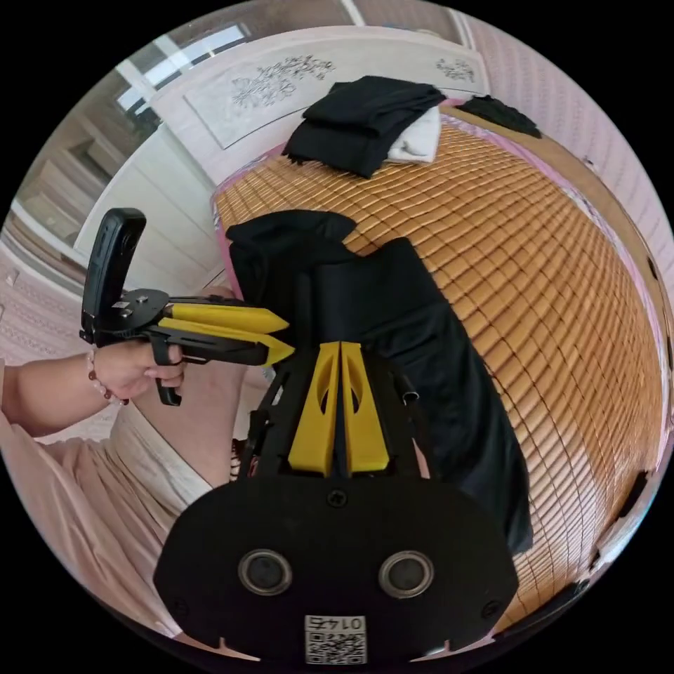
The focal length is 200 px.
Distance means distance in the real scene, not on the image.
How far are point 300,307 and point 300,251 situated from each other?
0.322 feet

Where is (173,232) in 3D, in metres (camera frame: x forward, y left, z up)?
(0.693, 0.815, 0.555)

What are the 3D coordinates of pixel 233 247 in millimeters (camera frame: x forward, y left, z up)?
(316, 194, 181)

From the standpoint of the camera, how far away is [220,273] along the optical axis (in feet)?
3.664

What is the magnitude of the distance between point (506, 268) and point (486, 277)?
4.6 centimetres

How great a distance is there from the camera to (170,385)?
0.160 meters

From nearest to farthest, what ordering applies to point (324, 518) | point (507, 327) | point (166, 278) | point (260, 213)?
point (324, 518) → point (507, 327) → point (260, 213) → point (166, 278)

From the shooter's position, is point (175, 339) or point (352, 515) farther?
point (175, 339)

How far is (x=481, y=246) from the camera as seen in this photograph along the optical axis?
0.768 ft

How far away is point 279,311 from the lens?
24.8cm

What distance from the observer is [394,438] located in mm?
65

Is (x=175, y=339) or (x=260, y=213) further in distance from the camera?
(x=260, y=213)

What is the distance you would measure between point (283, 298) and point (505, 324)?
29.2 cm

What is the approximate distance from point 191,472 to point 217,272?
1.249 meters

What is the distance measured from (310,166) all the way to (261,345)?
542mm

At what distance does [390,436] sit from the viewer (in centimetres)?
6.6

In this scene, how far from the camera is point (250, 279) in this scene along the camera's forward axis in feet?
0.949

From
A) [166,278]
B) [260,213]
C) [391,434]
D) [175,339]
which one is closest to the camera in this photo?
[391,434]

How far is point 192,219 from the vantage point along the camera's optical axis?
2.315 ft

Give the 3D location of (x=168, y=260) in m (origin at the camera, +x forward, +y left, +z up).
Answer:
(0.793, 0.918, 0.455)

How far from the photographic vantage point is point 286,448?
6.2 cm

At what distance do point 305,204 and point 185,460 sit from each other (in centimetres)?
49.0
